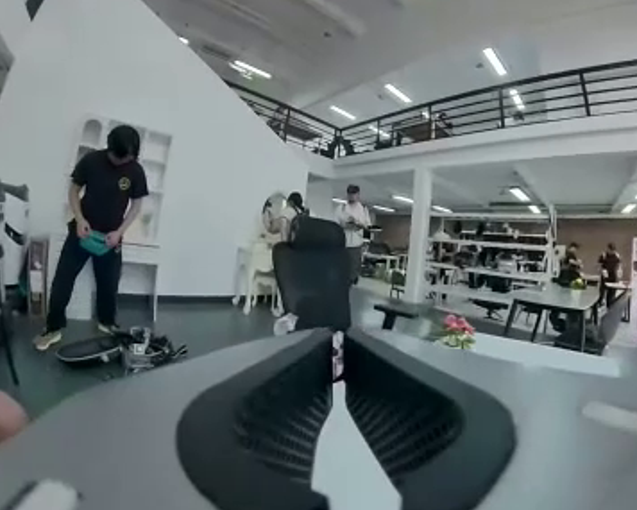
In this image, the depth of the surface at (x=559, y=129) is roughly 8.3 ft.
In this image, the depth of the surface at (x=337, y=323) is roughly 4.7 ft.
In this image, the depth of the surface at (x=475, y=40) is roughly 11.9 ft.
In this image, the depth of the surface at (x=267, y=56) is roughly 22.0 ft.
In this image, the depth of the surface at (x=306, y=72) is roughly 23.9 ft.
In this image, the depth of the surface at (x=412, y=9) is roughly 13.9 ft.
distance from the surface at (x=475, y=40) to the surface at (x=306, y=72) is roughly 17.5 ft
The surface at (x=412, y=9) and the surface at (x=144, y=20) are 17.9 ft apart.
